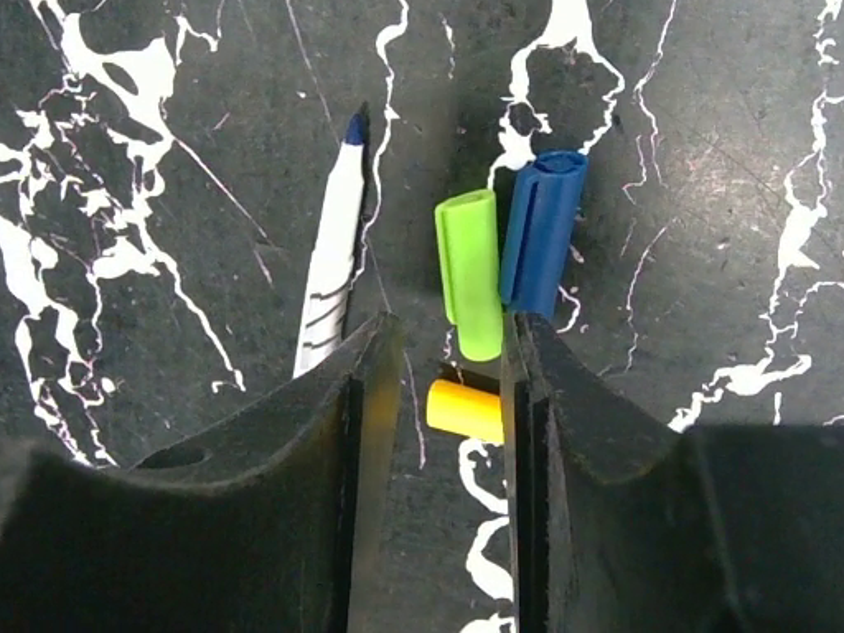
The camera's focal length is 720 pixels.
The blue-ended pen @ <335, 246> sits 17 centimetres from the camera.
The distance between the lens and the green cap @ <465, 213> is 16 centimetres.
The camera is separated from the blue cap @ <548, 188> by 15 centimetres.
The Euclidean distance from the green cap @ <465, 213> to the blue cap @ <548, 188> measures 2 centimetres.
